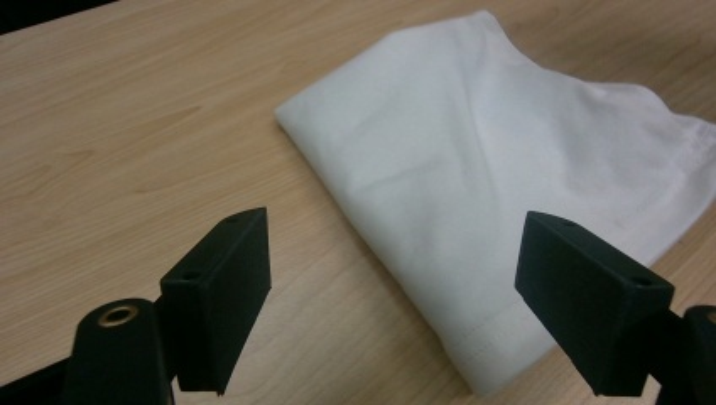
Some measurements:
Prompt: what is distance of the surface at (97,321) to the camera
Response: 0.061 meters.

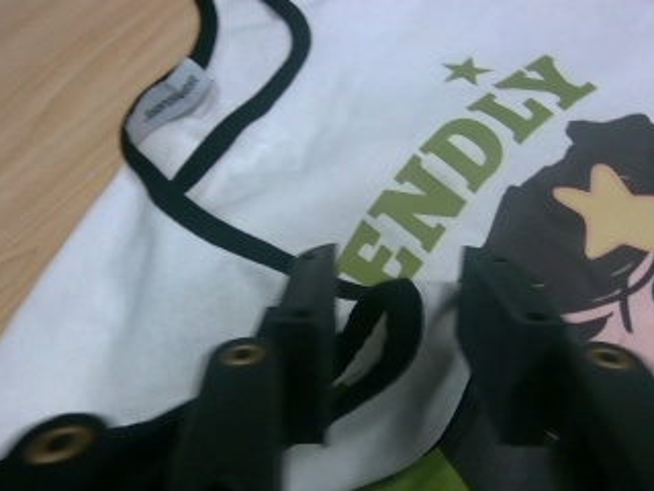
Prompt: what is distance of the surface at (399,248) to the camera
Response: 0.141 meters.

